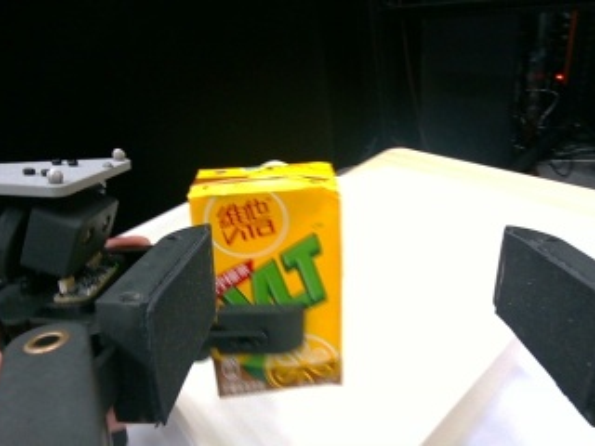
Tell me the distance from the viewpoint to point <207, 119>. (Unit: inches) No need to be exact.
~49 in.
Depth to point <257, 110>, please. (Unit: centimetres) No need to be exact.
~137 cm.
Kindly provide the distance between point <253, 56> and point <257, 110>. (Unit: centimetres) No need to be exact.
~17 cm.
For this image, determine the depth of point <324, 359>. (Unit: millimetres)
~194 mm.
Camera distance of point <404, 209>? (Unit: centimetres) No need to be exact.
~45 cm.
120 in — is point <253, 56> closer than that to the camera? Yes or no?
Yes.
